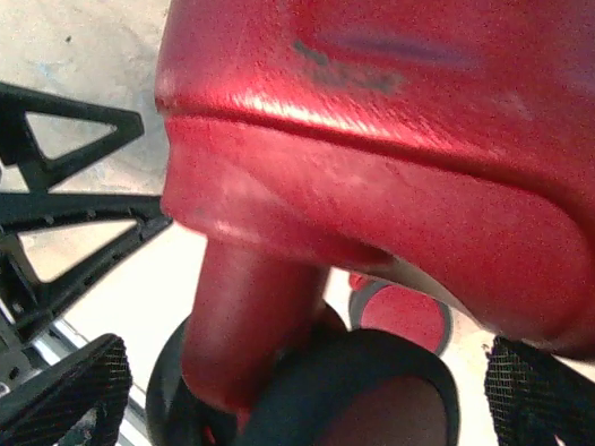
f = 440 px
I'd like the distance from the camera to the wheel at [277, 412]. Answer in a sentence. The camera sees the wheel at [277, 412] at a depth of 2.9 inches.
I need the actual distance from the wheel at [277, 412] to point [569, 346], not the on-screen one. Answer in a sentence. The estimated distance from point [569, 346] to the wheel at [277, 412] is 1.9 inches.
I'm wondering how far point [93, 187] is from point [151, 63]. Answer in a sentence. A straight line from point [151, 63] to point [93, 187] would be 4.1 inches long.
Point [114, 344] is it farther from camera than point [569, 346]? Yes.
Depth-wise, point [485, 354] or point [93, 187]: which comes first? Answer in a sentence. In the comparison between point [485, 354] and point [93, 187], the closer to the camera is point [485, 354].
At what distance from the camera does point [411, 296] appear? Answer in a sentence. Seen from the camera, point [411, 296] lies at a depth of 9.5 inches.
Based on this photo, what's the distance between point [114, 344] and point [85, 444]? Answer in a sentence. The distance from point [114, 344] to point [85, 444] is 0.7 inches.
